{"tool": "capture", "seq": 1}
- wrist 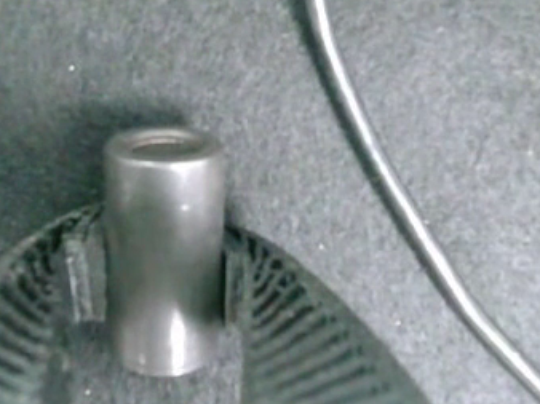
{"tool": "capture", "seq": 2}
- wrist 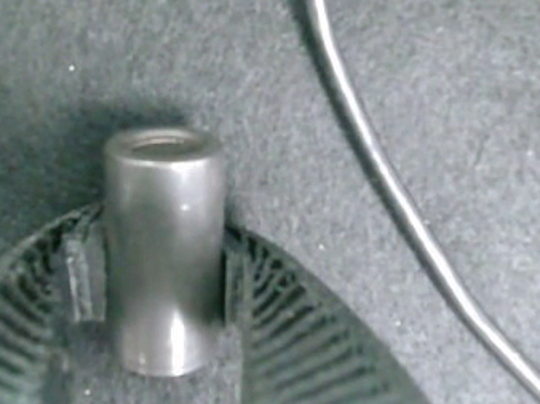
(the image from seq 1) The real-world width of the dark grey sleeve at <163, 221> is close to 18 mm.
